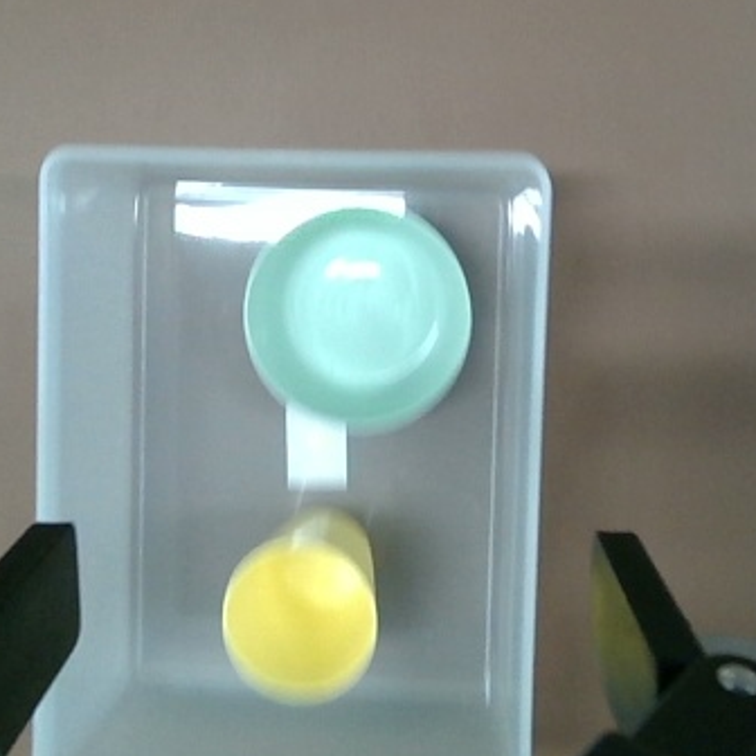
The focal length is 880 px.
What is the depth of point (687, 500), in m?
0.496
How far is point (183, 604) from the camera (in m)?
0.520
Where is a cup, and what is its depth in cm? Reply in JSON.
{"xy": [302, 624], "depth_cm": 44.3}
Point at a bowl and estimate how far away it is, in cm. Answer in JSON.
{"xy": [356, 320], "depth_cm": 50.9}
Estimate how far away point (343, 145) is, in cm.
50.8
